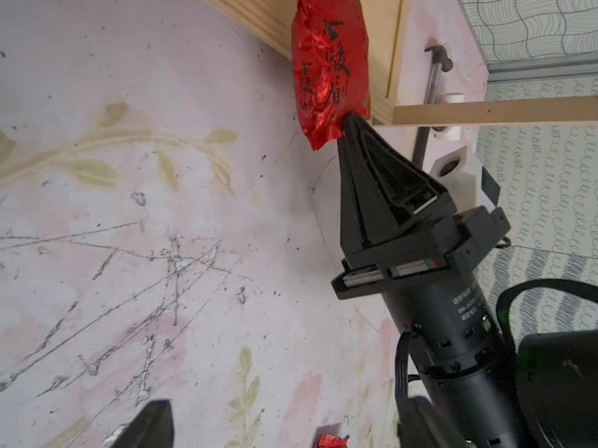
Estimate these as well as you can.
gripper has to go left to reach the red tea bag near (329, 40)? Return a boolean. false
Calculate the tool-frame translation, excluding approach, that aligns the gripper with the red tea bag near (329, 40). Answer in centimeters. You'd move 2 cm to the right and 7 cm up.
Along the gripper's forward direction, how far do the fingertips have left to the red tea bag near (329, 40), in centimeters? Looks like 17 cm.
